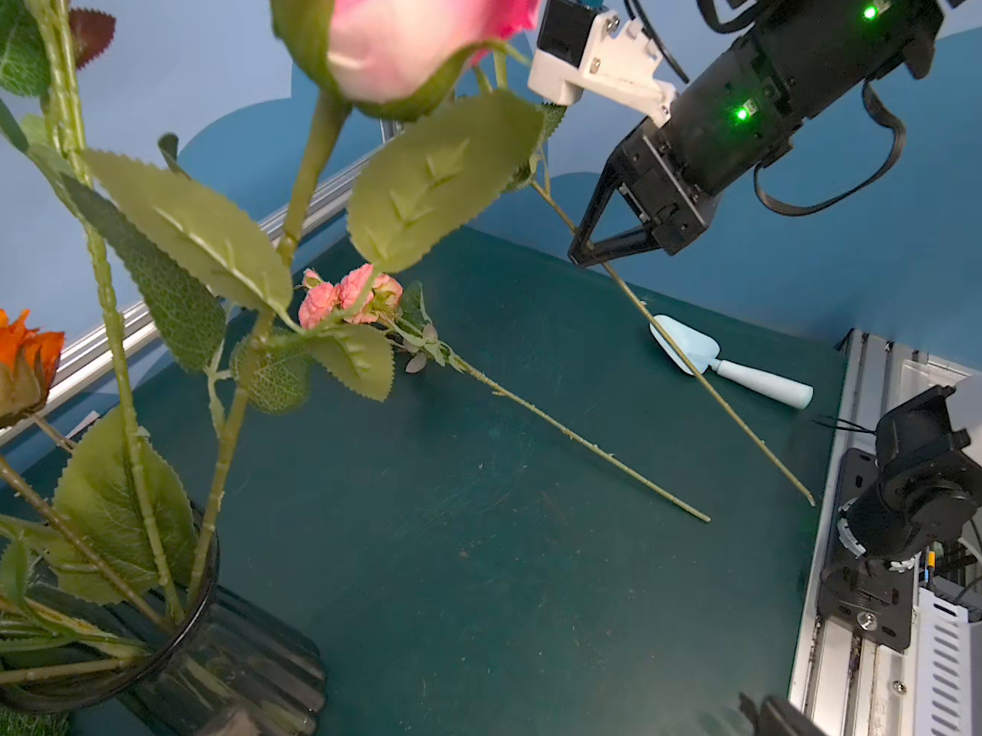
Question: Which way to the hot-pink rose located at 416,14 from the tool tip, left or right? Reply in plain English.
Answer: Left, as far as I can tell.

Question: what's the forward distance to the hot-pink rose located at 416,14 from the fingertips along the gripper's pointing direction
Answer in mm. Reply in plain English.
Answer: About 43 mm along the axis.

Question: Check whether the dark ribbed vase located at 231,661 lies right of the TCP. Yes or no?
Answer: No

